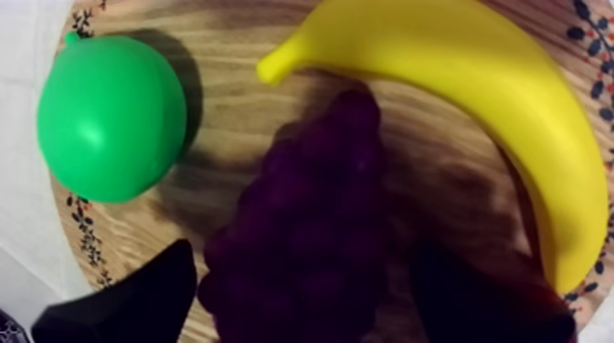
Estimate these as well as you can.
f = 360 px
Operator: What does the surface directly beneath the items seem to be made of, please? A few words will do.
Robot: Wood, or a wood-look material
Operator: please estimate depth for pixel (270, 136)
Robot: 138 mm.
Operator: Measure how far pixel (270, 136) and the grapes located at (311, 219) are from each other.
Robot: roughly 51 mm
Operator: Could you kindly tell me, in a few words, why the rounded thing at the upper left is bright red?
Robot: It's green, not red.
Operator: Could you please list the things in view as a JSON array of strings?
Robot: ["banana", "bunch of purple grapes", "round green object", "round board with a patterned rim", "white cloth or surface", "dark gripper fingers"]
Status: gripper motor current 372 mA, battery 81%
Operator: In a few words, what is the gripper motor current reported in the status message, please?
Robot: 372 mA
